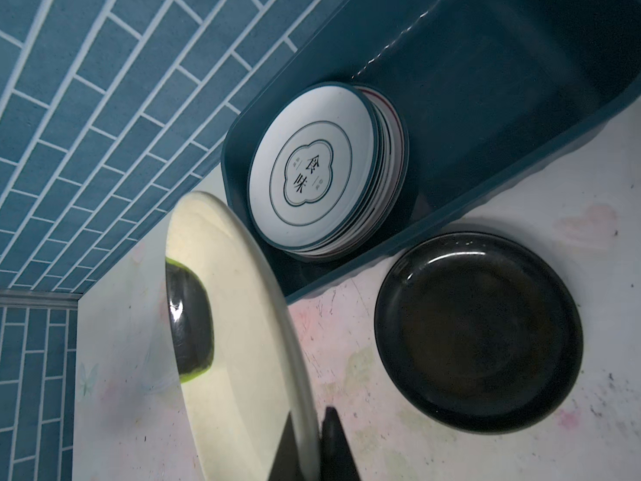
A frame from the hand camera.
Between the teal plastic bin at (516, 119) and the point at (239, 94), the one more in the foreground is the teal plastic bin at (516, 119).
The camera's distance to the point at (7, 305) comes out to 26.5in.
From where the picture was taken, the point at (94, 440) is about 22.3in away.
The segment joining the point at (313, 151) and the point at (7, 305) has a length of 33.7in.
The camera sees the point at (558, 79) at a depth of 10.2in.
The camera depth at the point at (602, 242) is 8.9in.
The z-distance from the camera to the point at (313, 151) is 13.4in.
